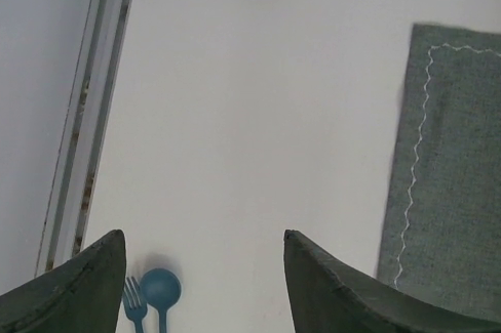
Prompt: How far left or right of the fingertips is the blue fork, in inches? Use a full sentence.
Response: The left/right displacement of the blue fork relative to the tool tip is 2.9 inches to the left.

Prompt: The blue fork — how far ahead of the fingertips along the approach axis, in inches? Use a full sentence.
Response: Ignoring sideways offset, the blue fork is ahead of the fingertips along the gripper's axis by 3.7 inches.

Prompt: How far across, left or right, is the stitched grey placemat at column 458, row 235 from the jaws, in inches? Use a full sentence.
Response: The lateral shift required before the jaws line up with the stitched grey placemat is 10.0 inches to the right.

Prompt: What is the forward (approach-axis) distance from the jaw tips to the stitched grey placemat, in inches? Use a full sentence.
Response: To be level with the stitched grey placemat, the gripper must still advance 5.4 inches.

